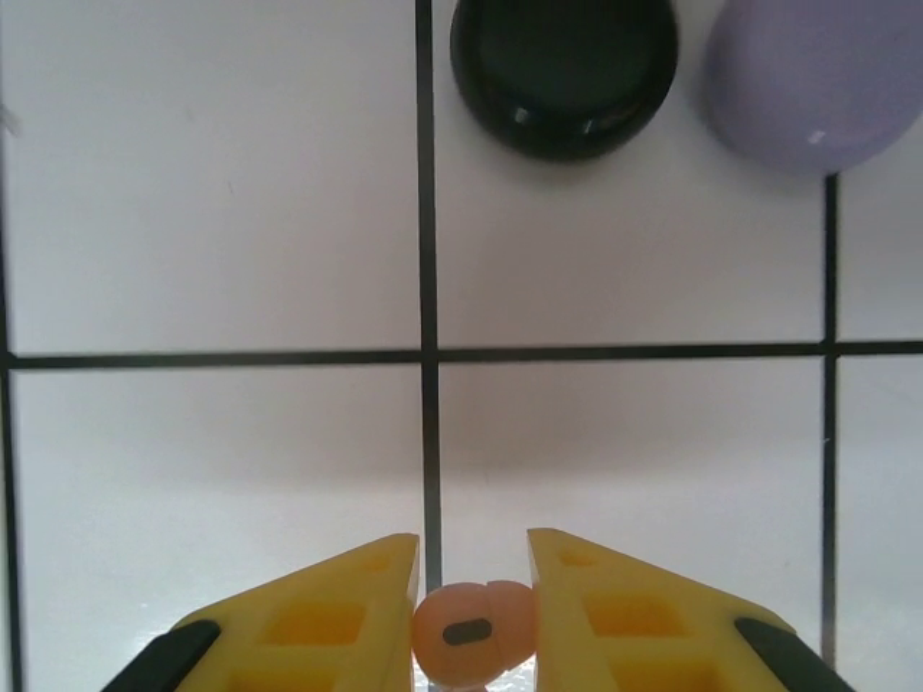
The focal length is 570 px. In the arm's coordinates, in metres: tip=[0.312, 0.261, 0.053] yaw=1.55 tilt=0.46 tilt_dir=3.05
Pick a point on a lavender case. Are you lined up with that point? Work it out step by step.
Lavender case: at (815, 80)
Going straight down, the gripper lands at: (465, 494)
Error right in the picture ≈ 0.075 m
Error up in the picture ≈ 0.091 m
Picture right, in the arm's axes = (cos(yaw), sin(yaw)) = (cos(1.55), sin(1.55)) = (0.021, 1.000)
Picture up, in the arm's axes = (-sin(yaw), cos(yaw)) = (-1.000, 0.021)
Move = error right · picture right + error up · picture up = 0.075 · (0.021, 1.000) + 0.091 · (-1.000, 0.021) = (-0.089, 0.077) m
New position = tip + move = (0.312, 0.261) + (-0.089, 0.077) = (0.223, 0.338) m
Length of the move = √((-0.089)² + 0.077²) = 0.118 m
Lined up (within 0.02 m)? 0.118 ≥ 0.02, so no
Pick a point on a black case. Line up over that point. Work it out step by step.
Black case: at (564, 72)
Going straight down, the gripper lands at: (465, 494)
Error right in the picture ≈ 0.022 m
Error up in the picture ≈ 0.092 m
Picture right, in the arm's axes = (cos(yaw), sin(yaw)) = (cos(1.55), sin(1.55)) = (0.021, 1.000)
Picture up, in the arm's axes = (-sin(yaw), cos(yaw)) = (-1.000, 0.021)
Move = error right · picture right + error up · picture up = 0.022 · (0.021, 1.000) + 0.092 · (-1.000, 0.021) = (-0.092, 0.024) m
New position = tip + move = (0.312, 0.261) + (-0.092, 0.024) = (0.220, 0.285) m
Length of the move = √((-0.092)² + 0.024²) = 0.095 m
Already lined up (within 0.02 m)? 0.095 ≥ 0.02, so no
